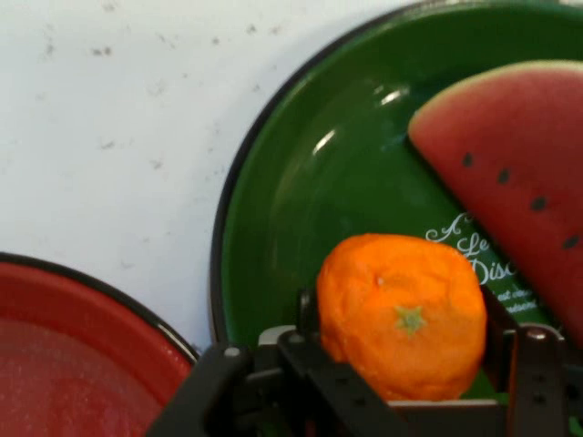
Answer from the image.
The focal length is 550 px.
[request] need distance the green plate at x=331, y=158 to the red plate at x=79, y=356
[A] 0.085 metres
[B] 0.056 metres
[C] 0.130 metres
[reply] C
